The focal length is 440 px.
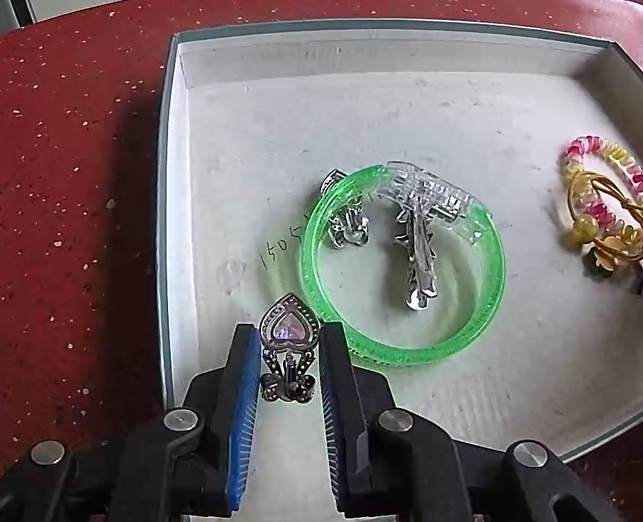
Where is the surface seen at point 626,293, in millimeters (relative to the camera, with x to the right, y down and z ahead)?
(144, 18, 170)

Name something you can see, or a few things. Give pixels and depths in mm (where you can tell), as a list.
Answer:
- green bangle (403, 260)
- pink heart stone (289, 328): 133 mm
- grey tray (427, 35): 211 mm

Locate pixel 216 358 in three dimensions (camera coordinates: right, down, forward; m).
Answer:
(-0.036, 0.034, 0.146)

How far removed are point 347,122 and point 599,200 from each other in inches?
5.22

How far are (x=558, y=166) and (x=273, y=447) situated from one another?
0.19 m

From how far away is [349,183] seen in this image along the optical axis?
0.16 meters

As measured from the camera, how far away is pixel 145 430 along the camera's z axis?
0.08 metres

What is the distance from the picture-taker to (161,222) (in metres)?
0.13

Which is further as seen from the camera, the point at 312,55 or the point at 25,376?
the point at 312,55

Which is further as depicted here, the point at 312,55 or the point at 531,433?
the point at 312,55

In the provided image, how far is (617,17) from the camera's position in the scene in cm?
33.6

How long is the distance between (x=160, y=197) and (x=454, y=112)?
0.16 meters

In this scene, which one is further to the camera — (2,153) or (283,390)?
(2,153)

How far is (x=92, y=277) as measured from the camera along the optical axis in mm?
160

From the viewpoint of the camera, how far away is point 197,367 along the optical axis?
0.14m

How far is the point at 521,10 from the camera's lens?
303 millimetres

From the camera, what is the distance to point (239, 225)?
0.564ft

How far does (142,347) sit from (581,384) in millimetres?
170
